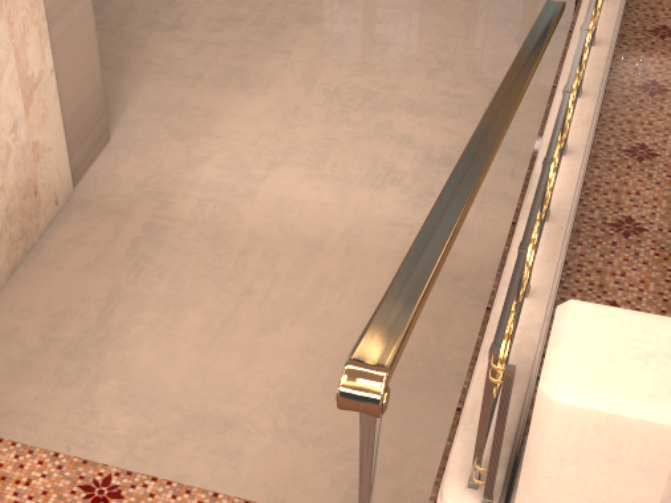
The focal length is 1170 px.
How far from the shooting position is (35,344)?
28.0ft

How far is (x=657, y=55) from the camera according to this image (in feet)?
19.2

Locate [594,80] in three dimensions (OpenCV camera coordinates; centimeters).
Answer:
(108, -71, 518)

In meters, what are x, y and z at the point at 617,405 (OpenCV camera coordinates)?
(0.68, 0.38, 2.92)

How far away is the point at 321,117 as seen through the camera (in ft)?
36.1

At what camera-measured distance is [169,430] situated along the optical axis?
25.9 ft

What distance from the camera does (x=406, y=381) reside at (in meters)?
8.32

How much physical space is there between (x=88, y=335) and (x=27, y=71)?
6.82 ft

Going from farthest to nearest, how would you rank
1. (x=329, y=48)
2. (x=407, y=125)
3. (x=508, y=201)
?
(x=329, y=48) > (x=407, y=125) > (x=508, y=201)

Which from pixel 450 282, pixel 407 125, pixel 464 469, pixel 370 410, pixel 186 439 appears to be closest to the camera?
pixel 370 410

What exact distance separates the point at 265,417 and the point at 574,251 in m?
3.78

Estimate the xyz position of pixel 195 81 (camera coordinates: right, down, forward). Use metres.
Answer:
(-1.37, -1.65, 11.51)

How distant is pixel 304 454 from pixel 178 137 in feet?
13.2

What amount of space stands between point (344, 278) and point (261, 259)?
69 centimetres

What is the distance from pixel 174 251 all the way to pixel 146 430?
198 centimetres

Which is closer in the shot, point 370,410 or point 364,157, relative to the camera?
point 370,410

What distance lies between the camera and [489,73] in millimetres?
11634

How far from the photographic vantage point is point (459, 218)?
3982 mm

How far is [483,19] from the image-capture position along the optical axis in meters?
12.5

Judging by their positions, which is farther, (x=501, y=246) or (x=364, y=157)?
(x=364, y=157)

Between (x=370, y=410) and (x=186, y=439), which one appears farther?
(x=186, y=439)

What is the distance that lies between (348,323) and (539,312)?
15.8 feet

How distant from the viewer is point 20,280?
29.9 feet
